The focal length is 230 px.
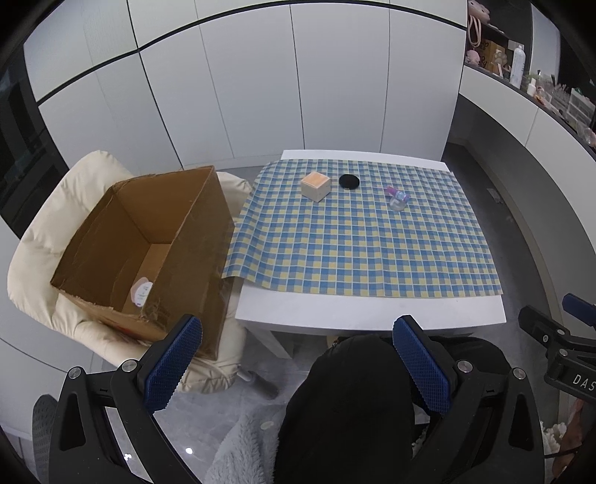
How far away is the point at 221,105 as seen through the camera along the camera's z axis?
3.691ft

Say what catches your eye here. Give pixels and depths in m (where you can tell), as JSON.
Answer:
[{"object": "black disc", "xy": [349, 181], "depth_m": 0.580}, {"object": "checked cloth", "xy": [357, 238], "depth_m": 0.478}, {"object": "open cardboard box", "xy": [148, 242], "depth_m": 0.560}, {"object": "pink cap", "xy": [396, 197], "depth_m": 0.508}, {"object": "tan cube", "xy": [316, 185], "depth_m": 0.520}, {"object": "cream armchair", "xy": [48, 231]}]

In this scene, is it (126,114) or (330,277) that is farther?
(126,114)

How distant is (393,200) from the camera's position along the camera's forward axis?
51.8cm

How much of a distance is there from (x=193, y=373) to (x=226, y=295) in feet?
0.61

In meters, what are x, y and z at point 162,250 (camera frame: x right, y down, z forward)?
(-0.362, -0.001, 0.551)

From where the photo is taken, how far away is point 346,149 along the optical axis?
133.2 cm

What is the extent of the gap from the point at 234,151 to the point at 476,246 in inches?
57.09

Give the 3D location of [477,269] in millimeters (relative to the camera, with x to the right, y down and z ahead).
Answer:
(408, 41, 401)

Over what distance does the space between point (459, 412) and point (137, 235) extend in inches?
26.76

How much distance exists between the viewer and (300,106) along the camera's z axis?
3.688ft

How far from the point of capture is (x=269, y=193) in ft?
1.91

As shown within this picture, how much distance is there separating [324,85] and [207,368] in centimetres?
131.7

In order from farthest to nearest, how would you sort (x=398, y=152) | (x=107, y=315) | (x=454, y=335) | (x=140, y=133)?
(x=398, y=152), (x=140, y=133), (x=454, y=335), (x=107, y=315)

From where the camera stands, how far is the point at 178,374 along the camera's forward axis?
0.254ft

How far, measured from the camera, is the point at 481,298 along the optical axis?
36.2cm

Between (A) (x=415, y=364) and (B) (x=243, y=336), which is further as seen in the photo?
(B) (x=243, y=336)

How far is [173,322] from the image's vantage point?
27.0cm
